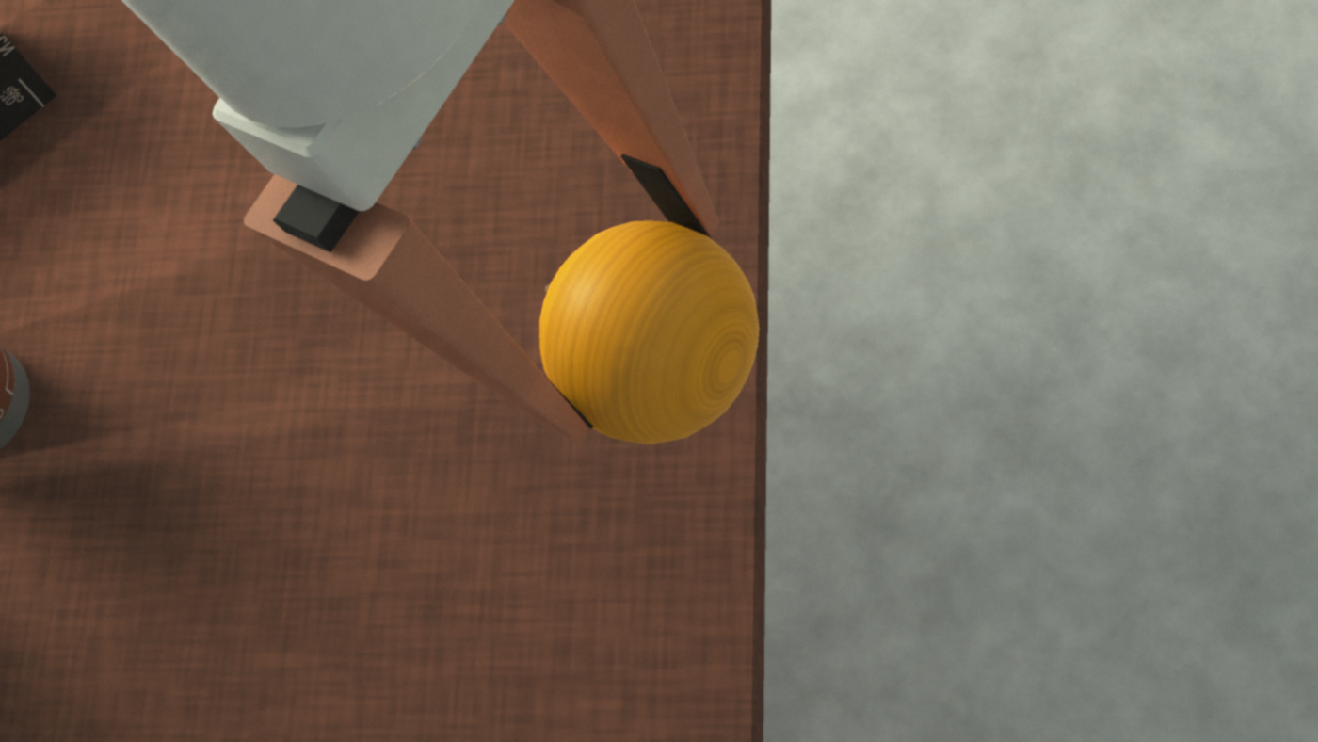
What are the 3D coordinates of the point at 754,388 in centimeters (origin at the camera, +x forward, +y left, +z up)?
(81.8, -4.2, -0.8)

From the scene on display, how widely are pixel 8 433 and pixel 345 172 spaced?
54.1cm

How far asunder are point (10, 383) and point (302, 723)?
217 millimetres

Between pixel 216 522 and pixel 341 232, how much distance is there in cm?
46.2

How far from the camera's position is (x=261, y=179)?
901 mm

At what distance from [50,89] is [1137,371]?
1.03 meters

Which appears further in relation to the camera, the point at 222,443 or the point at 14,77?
the point at 14,77

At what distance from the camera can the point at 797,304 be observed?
172.0cm

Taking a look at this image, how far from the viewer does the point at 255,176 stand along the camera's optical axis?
2.958 ft

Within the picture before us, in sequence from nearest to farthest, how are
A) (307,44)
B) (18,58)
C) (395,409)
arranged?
(307,44) < (395,409) < (18,58)

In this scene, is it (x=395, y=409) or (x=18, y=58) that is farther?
(x=18, y=58)

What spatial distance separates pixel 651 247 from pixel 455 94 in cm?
43.7

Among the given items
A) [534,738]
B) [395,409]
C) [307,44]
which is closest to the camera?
[307,44]

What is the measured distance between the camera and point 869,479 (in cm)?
164.4

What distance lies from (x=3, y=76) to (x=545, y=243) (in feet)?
0.93

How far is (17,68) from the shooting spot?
90.7 centimetres

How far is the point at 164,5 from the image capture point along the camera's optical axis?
34.4 cm

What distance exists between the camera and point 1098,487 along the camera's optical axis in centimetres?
160.9

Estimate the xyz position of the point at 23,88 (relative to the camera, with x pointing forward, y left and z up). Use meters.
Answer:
(0.919, 0.315, 0.140)

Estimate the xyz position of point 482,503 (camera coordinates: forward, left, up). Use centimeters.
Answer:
(81.8, 7.8, -5.8)

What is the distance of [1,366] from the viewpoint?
851 mm

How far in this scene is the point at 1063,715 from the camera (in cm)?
154.0
